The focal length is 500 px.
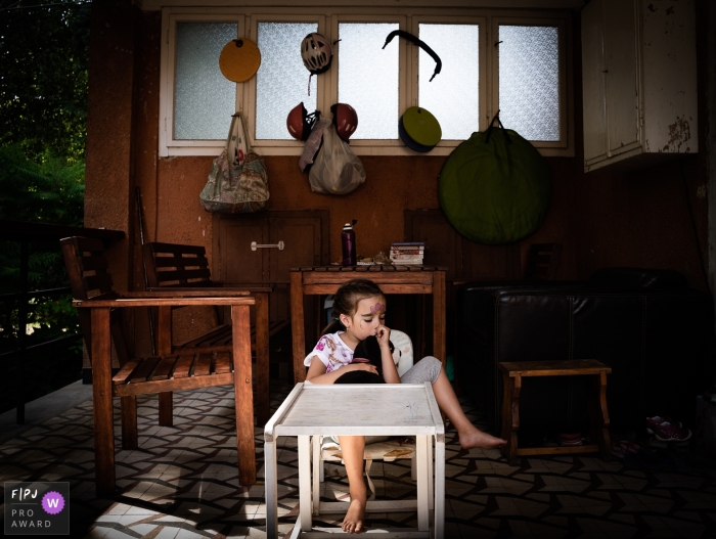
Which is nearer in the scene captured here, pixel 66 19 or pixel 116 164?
pixel 116 164

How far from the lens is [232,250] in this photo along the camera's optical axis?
4.13m

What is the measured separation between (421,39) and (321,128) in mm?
1210

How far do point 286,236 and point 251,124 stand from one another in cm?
98

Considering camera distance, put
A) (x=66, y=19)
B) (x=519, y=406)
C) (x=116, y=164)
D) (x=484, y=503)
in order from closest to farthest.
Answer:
1. (x=484, y=503)
2. (x=519, y=406)
3. (x=116, y=164)
4. (x=66, y=19)

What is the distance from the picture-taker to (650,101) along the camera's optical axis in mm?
2666

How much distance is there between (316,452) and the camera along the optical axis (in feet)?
5.41

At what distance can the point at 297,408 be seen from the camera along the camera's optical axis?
132cm

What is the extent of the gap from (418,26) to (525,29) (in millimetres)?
906

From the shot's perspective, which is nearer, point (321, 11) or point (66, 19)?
point (321, 11)

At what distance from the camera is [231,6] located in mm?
4199

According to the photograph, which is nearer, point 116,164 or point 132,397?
point 132,397

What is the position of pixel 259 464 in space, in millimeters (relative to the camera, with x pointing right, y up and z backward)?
(-433, -856, -2201)

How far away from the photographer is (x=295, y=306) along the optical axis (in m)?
2.69

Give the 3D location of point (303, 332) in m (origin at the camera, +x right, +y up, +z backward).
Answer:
(-0.30, -0.34, -2.72)

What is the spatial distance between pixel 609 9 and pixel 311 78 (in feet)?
7.26

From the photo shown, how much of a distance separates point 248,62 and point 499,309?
3063 mm

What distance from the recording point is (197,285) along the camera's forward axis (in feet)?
10.7

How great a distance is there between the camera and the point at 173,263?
2992 millimetres

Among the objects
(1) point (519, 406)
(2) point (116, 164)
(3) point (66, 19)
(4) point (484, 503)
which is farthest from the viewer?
(3) point (66, 19)

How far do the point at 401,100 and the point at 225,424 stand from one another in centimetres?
289

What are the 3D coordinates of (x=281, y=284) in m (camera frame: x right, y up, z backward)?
(-0.63, -0.13, -4.12)

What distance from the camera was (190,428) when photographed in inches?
107
